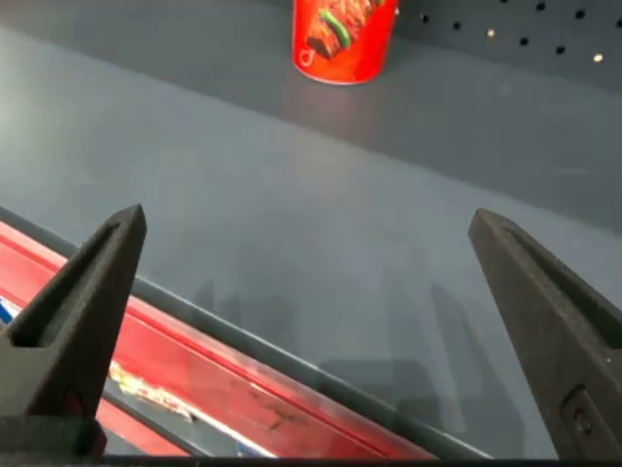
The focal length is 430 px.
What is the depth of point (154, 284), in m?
0.221
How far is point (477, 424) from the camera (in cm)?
17.9
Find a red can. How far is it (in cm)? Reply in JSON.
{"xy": [341, 26], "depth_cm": 32.0}
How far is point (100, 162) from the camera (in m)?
0.283
